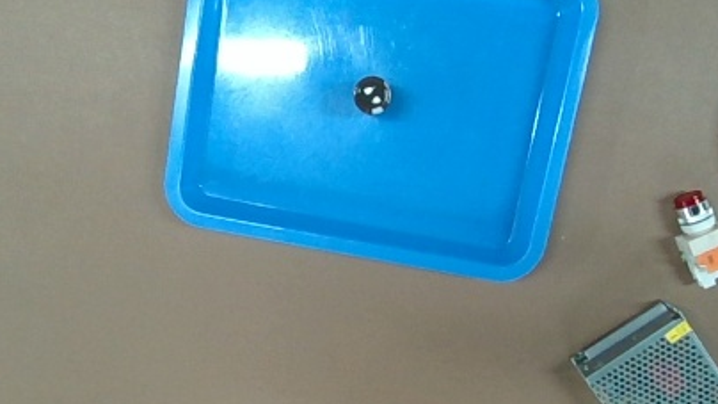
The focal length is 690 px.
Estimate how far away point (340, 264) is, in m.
0.632
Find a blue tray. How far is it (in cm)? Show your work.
Pixel: (215, 198)
Edges: (179, 59), (572, 131)
Apparent size = sqrt((572 - 179)^2 + (131 - 59)^2) = 400 px
Physical size ≈ 33.5 cm
Depth = focal length * physical size / apparent size = 690 * 33.5 / 400 = 57.8 cm
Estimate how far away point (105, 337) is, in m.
0.654
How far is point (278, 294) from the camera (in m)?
0.639
